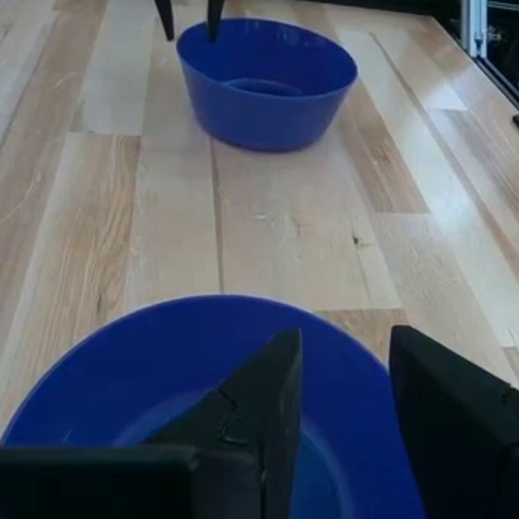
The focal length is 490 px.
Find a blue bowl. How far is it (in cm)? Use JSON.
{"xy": [270, 75], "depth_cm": 37.8}
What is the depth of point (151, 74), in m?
0.376
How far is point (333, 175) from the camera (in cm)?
31.8
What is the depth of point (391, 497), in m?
0.154
